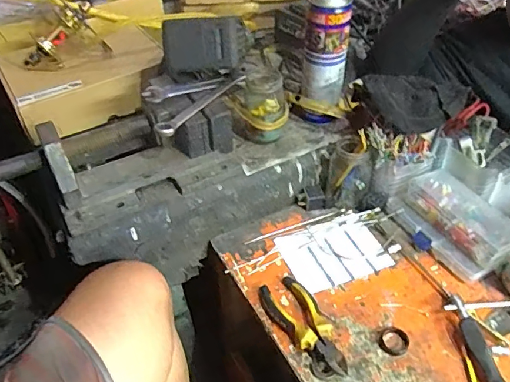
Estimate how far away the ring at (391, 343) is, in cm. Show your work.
Opposite edges: (377, 341), (409, 341)
True size ~ 4.0 cm
Size in the image = 409 - 377 = 32 px
Focal length ~ 460 px
Distance from the camera = focal length * true size / size in the image = 460 * 4.0 / 32 = 57.5 cm
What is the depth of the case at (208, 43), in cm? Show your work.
Opposite edges: (162, 47), (244, 47)
True size ~ 11.7 cm
Size in the image = 244 - 162 = 82 px
Distance from the camera = focal length * true size / size in the image = 460 * 11.7 / 82 = 65.6 cm
